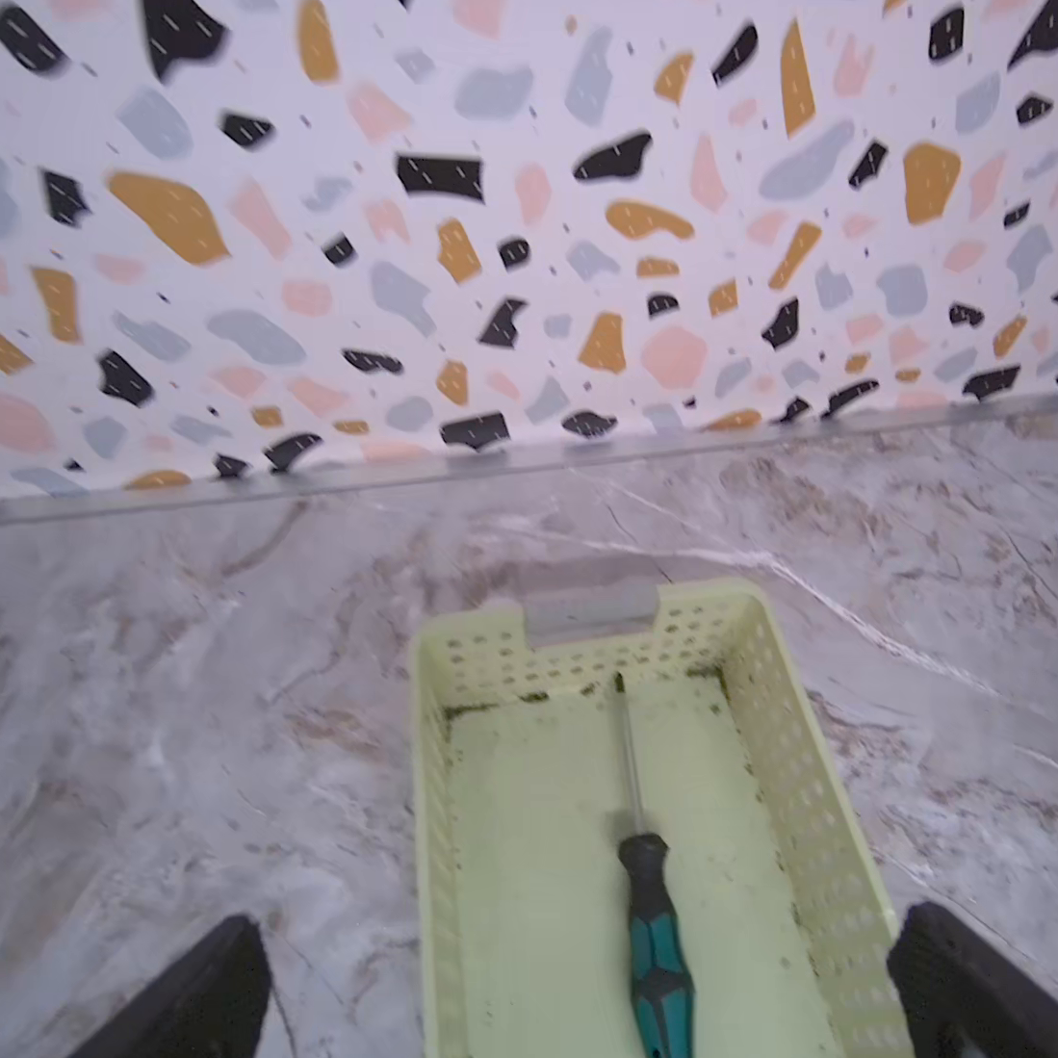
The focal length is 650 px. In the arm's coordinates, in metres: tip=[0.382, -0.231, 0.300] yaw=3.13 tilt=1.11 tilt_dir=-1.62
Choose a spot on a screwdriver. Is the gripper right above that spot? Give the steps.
Screwdriver: at (658, 965)
Spot straight below the gripper: (540, 1031)
Gap right in the image: about 0.059 m
Gap up in the image: about 0.026 m
Image right, in the arm's axes = (cos(yaw), sin(yaw)) = (cos(3.13), sin(3.13)) = (-1.000, 0.012)
Image up, in the arm's axes = (-sin(yaw), cos(yaw)) = (-0.012, -1.000)
Move = gap right * image right + gap up * image up = 0.059 * (-1.000, 0.012) + 0.026 * (-0.012, -1.000) = (-0.059, -0.025) m
New position = tip + move = (0.382, -0.231) + (-0.059, -0.025) = (0.323, -0.256) m
Length of the move = sqrt((-0.059)^2 + (-0.025)^2) = 0.064 m
Lined up (within 0.02 m)? 0.064 >= 0.02, so no
